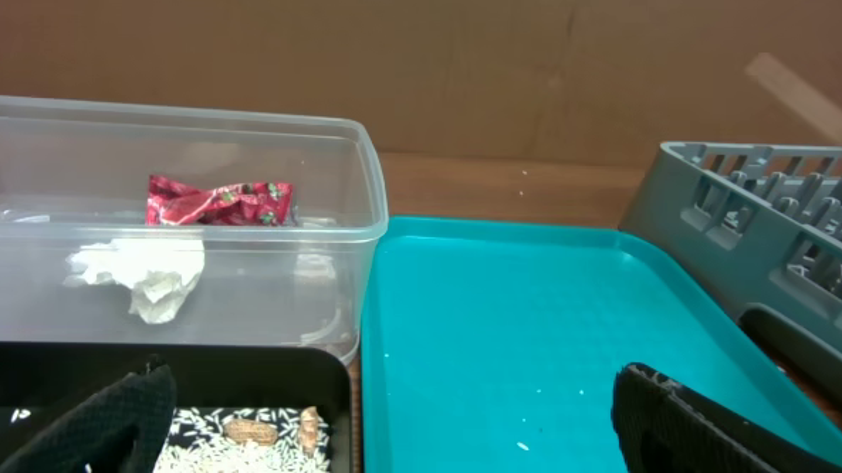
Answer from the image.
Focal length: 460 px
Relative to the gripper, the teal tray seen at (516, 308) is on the right.
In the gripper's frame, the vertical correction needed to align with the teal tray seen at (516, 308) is 15.8 centimetres down.
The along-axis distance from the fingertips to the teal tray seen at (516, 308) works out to 23.3 centimetres.
